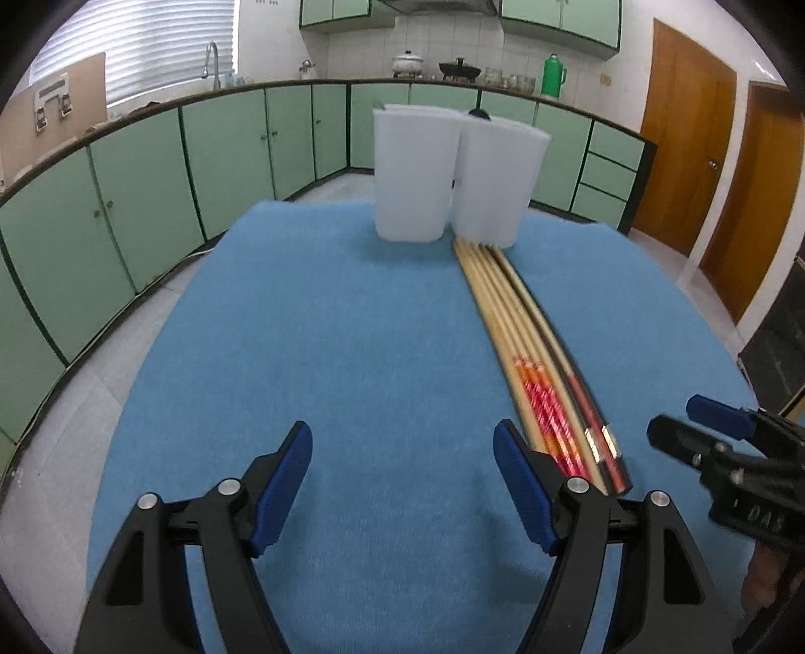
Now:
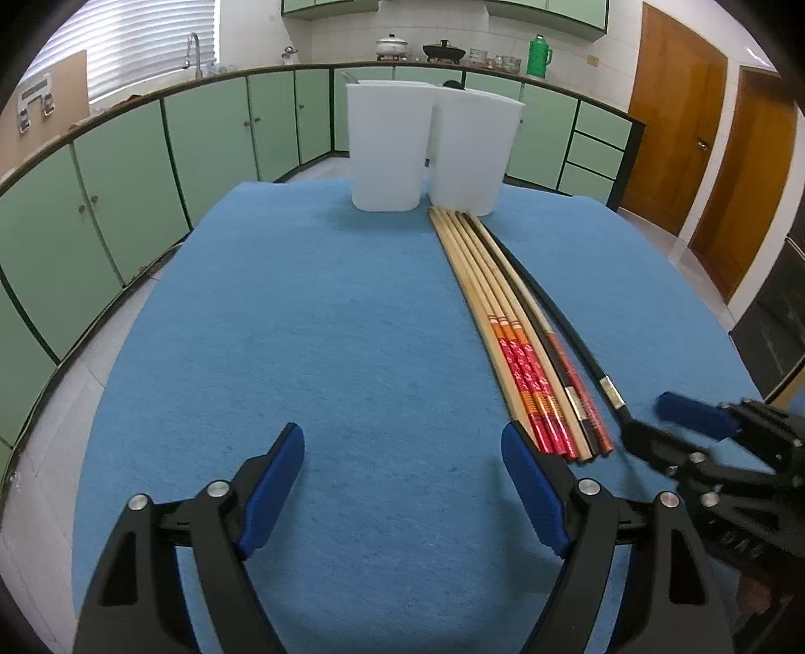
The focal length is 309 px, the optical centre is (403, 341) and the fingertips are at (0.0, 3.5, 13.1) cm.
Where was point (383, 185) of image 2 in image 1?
[408, 214]
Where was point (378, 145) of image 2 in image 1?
[404, 174]
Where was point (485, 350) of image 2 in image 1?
[509, 392]
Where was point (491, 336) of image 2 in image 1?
[514, 377]
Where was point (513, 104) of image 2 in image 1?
[540, 137]
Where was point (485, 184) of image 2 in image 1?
[508, 217]
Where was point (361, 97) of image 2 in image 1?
[389, 125]
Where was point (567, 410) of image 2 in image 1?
[585, 452]
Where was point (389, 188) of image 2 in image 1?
[413, 218]
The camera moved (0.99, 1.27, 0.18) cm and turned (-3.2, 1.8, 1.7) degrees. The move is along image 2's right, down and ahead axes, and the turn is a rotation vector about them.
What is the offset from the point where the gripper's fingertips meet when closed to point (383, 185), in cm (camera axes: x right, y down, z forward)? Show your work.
In image 1: (408, 214)
Lens distortion: too large to triangulate
Depth: about 24.7 cm
Right of the camera: about -1.7 cm
Down from the camera: about -13.8 cm
From the fingertips = (right, down, depth) - fingertips = (-1.7, -13.8, 24.7) - (0.0, 3.5, 13.1) = (-1.7, -17.3, 11.6) cm
Would closing now pinch that exact spot? no
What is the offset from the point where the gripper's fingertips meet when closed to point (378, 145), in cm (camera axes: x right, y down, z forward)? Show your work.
In image 1: (404, 174)
Lens distortion: too large to triangulate
Depth: about 21.5 cm
Right of the camera: about -2.1 cm
Down from the camera: about -16.0 cm
From the fingertips = (right, down, depth) - fingertips = (-2.1, -16.0, 21.5) - (0.0, 3.5, 13.1) = (-2.1, -19.5, 8.4) cm
Would closing now pinch that exact spot? no
